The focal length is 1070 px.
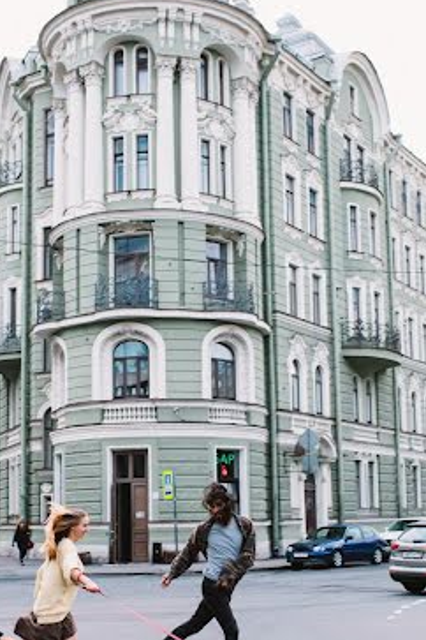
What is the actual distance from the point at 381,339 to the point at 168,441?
530 inches

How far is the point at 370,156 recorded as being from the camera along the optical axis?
47166 mm

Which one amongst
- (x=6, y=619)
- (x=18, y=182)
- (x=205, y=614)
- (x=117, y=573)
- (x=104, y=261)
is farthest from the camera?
(x=18, y=182)

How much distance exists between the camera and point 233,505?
30.2ft

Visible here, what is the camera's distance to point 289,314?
3865cm

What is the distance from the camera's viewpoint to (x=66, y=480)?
112ft

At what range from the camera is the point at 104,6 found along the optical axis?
36169 mm

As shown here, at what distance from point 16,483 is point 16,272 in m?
8.05

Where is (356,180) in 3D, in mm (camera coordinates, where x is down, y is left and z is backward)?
(-5740, -5941, -44708)

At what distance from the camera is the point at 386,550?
1373 inches

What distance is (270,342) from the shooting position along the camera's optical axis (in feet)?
121

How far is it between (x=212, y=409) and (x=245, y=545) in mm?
24853

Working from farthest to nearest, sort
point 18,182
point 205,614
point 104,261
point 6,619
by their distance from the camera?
point 18,182
point 104,261
point 6,619
point 205,614

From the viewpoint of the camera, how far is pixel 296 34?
46502mm

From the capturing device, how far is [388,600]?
1910cm

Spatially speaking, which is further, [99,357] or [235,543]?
[99,357]

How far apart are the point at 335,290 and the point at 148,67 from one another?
11.6m

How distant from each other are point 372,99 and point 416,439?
50.1 ft

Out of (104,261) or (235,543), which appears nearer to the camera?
(235,543)

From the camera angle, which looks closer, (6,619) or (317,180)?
(6,619)

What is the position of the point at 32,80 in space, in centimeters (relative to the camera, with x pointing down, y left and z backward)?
(-876, 662, -4013)

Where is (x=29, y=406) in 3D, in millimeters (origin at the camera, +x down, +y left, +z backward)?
(3138, 6689, -38941)

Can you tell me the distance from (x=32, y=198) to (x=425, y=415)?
855 inches
